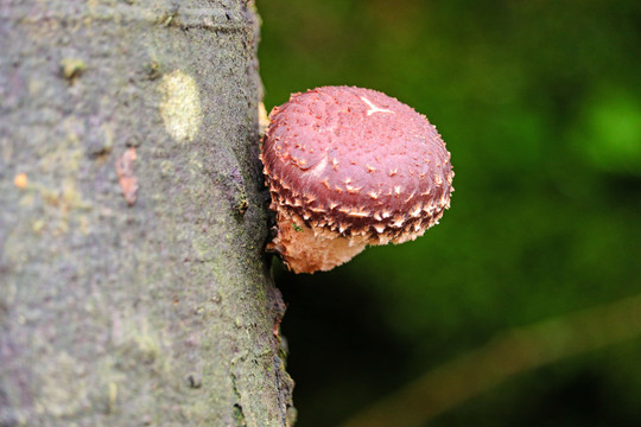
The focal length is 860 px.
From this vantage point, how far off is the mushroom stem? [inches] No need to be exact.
About 10 in.
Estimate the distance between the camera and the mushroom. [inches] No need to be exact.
About 9 in.
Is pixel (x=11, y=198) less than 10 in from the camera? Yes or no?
Yes.
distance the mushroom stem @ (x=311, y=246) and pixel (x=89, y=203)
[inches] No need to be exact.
About 3 in.
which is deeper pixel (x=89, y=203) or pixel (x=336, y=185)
Pixel (x=336, y=185).
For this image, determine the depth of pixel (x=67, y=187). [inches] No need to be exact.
About 7 in.
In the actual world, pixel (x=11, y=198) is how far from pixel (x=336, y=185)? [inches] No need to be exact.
About 3 in.
